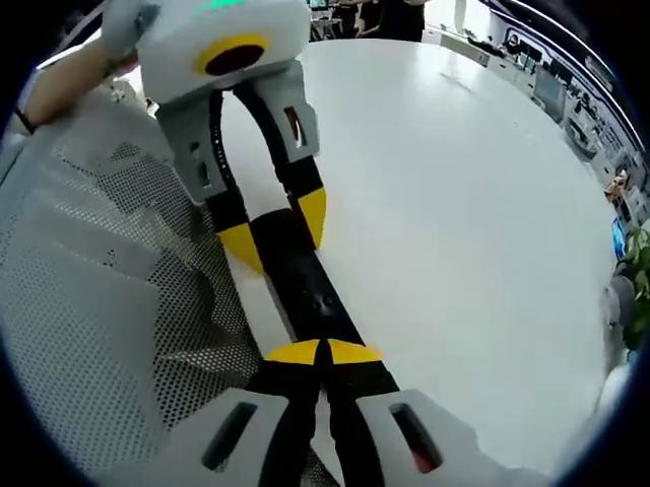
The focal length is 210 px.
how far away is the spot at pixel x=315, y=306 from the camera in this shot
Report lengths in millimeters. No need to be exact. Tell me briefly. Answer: Close to 130 mm.
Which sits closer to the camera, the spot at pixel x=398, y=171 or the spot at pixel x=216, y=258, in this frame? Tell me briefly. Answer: Closer: the spot at pixel x=216, y=258
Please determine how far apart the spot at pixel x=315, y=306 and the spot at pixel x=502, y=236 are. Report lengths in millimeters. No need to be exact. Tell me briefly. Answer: Around 196 mm.
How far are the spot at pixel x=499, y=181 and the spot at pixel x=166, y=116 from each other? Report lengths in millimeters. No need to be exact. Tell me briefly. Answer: Somewhere around 325 mm.
